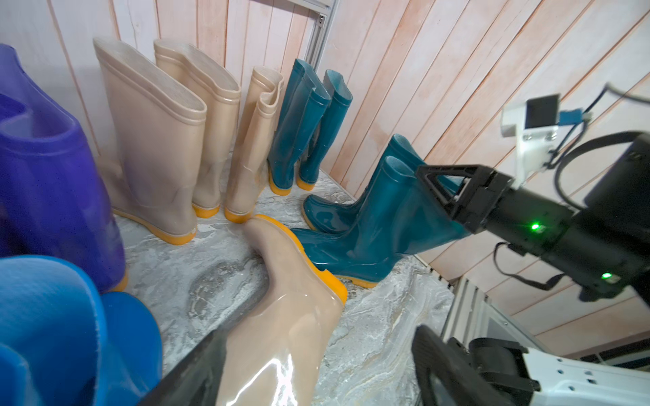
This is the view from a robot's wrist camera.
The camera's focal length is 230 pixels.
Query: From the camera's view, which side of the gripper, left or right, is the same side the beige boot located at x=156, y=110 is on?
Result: left
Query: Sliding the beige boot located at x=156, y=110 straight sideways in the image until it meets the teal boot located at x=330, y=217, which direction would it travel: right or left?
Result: right
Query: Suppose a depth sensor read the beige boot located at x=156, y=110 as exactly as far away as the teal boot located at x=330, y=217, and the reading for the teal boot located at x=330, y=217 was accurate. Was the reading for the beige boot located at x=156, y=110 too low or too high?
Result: too high
